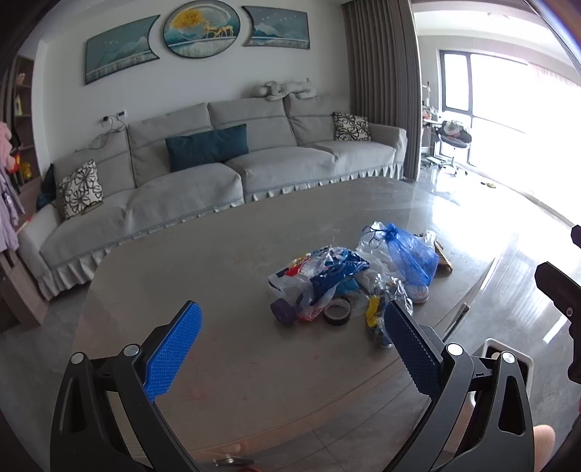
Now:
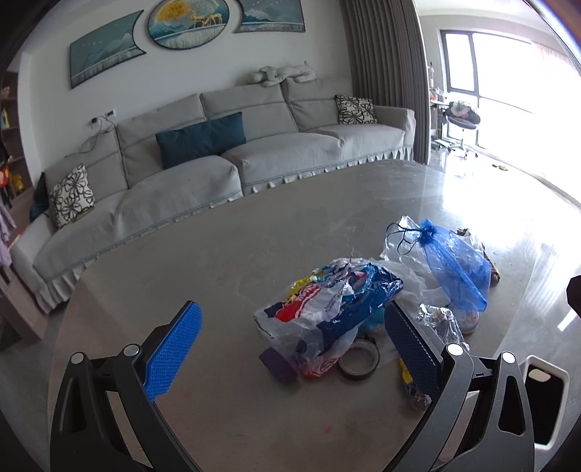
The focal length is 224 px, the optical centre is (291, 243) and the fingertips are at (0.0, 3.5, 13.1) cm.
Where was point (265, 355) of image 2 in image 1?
[274, 304]
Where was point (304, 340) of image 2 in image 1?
[302, 291]
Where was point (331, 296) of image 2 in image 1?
[319, 259]
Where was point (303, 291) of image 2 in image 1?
[302, 260]
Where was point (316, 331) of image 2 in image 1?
[309, 284]
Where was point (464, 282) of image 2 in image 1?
[416, 268]
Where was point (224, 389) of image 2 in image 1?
[243, 331]
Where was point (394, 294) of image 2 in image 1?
[362, 270]
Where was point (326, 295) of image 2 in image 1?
[316, 259]
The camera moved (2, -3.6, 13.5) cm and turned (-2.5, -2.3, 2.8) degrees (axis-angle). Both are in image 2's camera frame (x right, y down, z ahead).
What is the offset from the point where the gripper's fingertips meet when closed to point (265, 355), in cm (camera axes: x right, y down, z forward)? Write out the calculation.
Same point in image 1: (274, 304)
Lens distortion: too large to triangulate
Depth by eye ≈ 21.1 cm
Right of the camera ≈ -2.7 cm
Down from the camera ≈ 11.7 cm
Offset = (right, down, depth) − fingertips = (-2.7, 11.7, 21.1) − (0.0, 3.5, 13.1) = (-2.7, 8.2, 8.0) cm
Would the fingertips close on that exact spot? no
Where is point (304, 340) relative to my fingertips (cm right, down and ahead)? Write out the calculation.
Same point in image 1: (302, 291)
Lens distortion: too large to triangulate
Depth by eye ≈ 19.9 cm
Right of the camera ≈ 1.3 cm
Down from the camera ≈ 9.2 cm
Offset = (right, down, depth) − fingertips = (1.3, 9.2, 19.9) − (0.0, 3.5, 13.1) = (1.3, 5.7, 6.8) cm
Would the fingertips close on that exact spot? no
